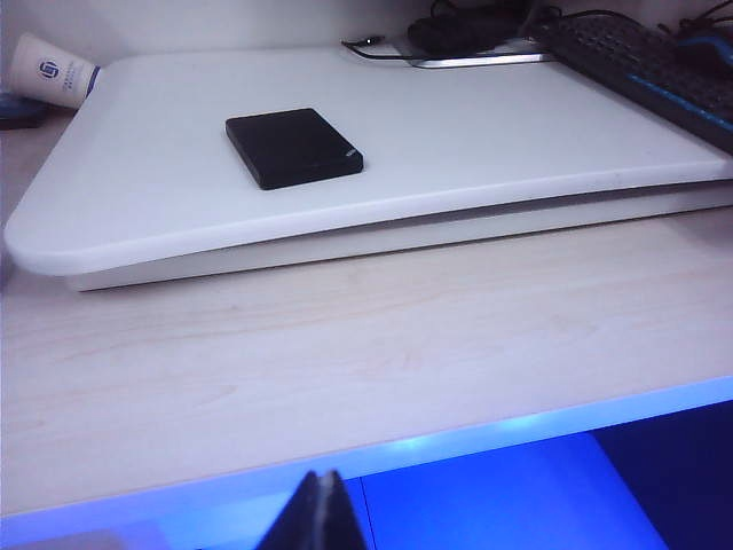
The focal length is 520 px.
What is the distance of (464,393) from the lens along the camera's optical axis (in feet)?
0.981

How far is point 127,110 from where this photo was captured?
1.643 ft

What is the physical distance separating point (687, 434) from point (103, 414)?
94.5cm

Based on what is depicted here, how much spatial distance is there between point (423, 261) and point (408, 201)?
5.6 cm

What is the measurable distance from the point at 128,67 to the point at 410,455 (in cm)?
57.9

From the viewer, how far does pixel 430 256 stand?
0.406m

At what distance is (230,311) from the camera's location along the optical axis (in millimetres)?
353

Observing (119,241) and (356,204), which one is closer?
(119,241)

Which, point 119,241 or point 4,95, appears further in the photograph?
point 4,95

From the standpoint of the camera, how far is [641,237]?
1.399ft

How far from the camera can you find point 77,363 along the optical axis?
31.4 cm

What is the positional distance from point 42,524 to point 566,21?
737 millimetres

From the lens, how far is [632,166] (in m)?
0.402

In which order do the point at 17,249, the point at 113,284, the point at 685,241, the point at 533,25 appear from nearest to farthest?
1. the point at 17,249
2. the point at 113,284
3. the point at 685,241
4. the point at 533,25

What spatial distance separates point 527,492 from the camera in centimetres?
104.4

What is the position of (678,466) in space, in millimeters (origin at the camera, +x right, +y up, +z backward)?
(536, -338, -927)

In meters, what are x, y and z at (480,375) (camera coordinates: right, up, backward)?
(0.062, -0.059, -0.310)
